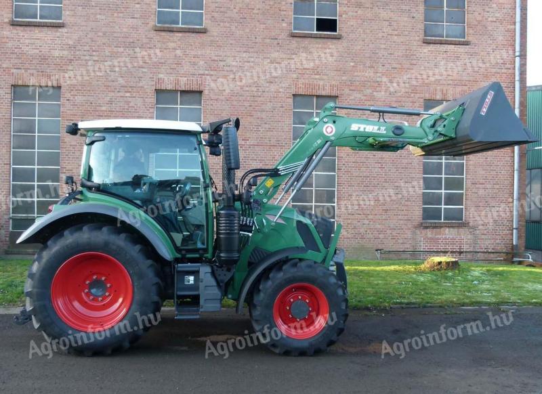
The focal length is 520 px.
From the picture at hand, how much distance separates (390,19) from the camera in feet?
44.8

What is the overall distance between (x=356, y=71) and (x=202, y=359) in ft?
32.5

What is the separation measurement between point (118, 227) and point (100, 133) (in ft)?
3.68

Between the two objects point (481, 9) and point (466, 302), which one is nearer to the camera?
point (466, 302)

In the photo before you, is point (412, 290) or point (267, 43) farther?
point (267, 43)

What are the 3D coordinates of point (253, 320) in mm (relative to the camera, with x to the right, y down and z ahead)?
(-188, 1349, 5672)

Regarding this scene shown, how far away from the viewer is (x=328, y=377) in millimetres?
5074

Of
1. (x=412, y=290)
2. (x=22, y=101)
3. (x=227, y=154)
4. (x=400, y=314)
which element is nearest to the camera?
(x=227, y=154)

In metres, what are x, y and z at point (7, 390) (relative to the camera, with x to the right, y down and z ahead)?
(-2.33, 1.72, 4.61)

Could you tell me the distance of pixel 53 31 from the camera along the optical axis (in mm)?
12852

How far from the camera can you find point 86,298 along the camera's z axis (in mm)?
5656

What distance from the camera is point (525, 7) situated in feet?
46.2

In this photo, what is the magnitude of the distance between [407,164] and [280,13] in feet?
16.9

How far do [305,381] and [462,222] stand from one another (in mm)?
10283

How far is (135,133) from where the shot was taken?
5906mm

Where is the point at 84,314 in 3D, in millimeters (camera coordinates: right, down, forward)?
(-2011, 1267, 5602)

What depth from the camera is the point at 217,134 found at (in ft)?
19.6

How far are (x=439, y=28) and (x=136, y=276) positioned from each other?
11751 millimetres

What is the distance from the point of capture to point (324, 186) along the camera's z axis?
13.8m

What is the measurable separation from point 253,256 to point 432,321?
3053 mm

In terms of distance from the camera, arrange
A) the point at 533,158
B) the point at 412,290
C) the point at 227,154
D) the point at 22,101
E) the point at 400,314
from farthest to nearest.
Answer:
the point at 533,158
the point at 22,101
the point at 412,290
the point at 400,314
the point at 227,154

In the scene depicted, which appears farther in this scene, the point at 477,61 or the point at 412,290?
the point at 477,61

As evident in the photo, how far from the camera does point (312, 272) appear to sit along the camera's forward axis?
5.71m
